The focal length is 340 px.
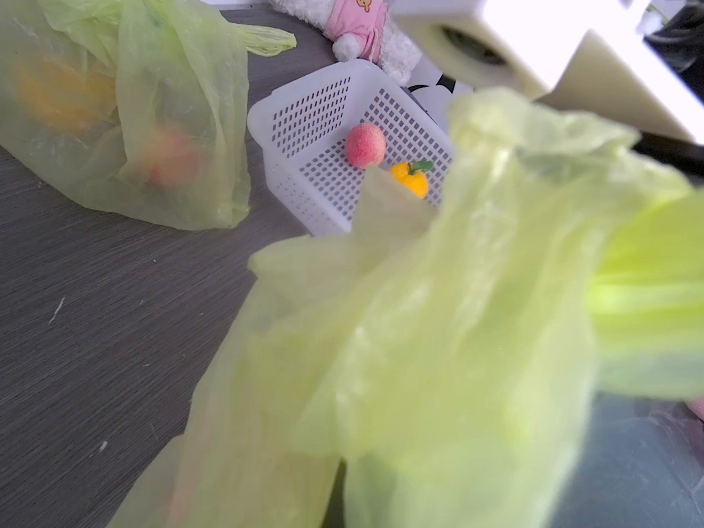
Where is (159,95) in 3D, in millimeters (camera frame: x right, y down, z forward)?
(-167, -138, 297)

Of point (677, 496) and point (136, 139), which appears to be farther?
point (677, 496)

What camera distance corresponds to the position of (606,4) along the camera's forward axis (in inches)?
2.39

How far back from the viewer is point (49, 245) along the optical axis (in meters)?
0.323

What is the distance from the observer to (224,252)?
391mm

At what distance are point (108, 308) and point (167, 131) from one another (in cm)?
16.3

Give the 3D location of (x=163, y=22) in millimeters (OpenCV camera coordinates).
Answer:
(-153, -185, 276)

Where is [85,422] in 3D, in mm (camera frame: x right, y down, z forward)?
(-213, 118, 287)

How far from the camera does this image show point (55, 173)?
0.316m

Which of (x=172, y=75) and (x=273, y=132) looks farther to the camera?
(x=273, y=132)

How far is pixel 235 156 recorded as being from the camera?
36.0cm

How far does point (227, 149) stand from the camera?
33.6cm

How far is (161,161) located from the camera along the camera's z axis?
336 mm

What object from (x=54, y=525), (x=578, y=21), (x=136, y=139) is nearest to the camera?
(x=578, y=21)

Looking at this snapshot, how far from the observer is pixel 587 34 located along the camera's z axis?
0.063m

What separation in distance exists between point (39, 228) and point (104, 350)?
12.5cm

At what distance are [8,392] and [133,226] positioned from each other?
0.158 m

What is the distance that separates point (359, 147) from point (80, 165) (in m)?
0.327

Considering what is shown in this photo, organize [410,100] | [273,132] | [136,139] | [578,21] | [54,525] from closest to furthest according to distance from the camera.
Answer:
1. [578,21]
2. [54,525]
3. [136,139]
4. [273,132]
5. [410,100]

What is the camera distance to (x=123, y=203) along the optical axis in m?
0.346

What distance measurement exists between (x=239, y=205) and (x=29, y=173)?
0.632 feet

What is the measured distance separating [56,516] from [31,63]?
0.320 m

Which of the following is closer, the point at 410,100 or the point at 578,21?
the point at 578,21
